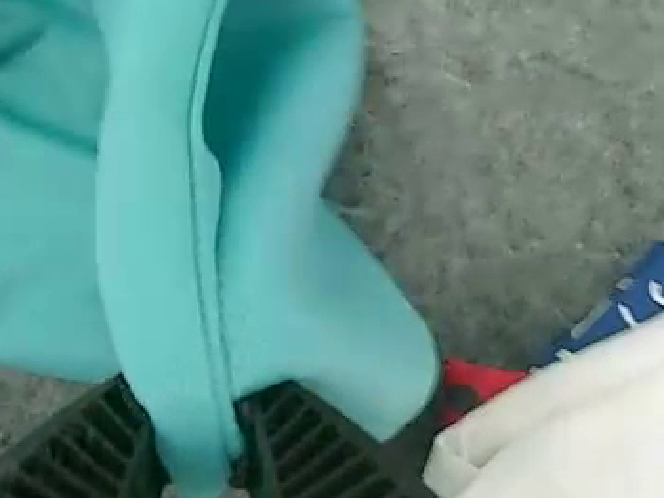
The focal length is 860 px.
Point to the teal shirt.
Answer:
[124,119]

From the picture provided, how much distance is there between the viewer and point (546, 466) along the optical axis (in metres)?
0.24

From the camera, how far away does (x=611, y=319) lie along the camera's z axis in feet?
0.97

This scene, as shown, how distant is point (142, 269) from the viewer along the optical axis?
11.9 cm

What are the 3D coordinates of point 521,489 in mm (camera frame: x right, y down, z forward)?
(51, 65, 237)

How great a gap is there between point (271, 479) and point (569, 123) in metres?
0.23

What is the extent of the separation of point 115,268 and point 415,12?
0.19 m

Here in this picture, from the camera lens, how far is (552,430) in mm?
249

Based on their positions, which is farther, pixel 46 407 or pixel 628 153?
pixel 628 153

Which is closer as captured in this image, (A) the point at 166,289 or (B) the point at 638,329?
(A) the point at 166,289

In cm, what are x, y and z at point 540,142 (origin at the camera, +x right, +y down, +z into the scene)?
(7.1, -3.6, 29.8)

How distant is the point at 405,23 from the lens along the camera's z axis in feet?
0.91

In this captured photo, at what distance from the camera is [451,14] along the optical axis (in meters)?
0.28

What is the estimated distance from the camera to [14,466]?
0.324 feet

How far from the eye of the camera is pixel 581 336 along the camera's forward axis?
0.975 ft

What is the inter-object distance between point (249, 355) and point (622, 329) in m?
0.20

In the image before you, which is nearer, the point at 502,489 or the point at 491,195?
the point at 502,489

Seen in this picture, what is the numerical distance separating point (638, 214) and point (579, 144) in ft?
0.11
